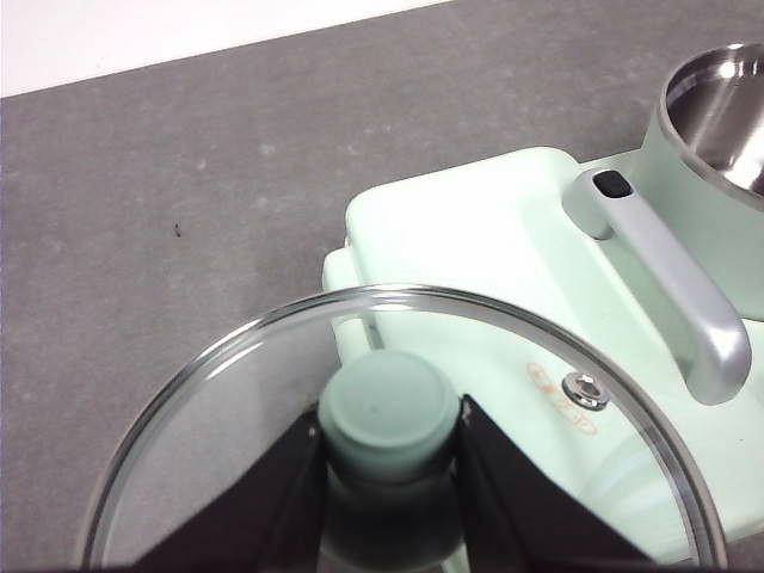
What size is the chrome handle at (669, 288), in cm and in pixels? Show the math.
Actual size ≈ 13.6 cm
Edges: (588, 170), (739, 389)
Apparent size = √((739 - 588)² + (389 - 170)²) = 266 px
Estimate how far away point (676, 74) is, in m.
0.324
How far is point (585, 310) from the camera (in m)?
0.295
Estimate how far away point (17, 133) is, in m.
0.570
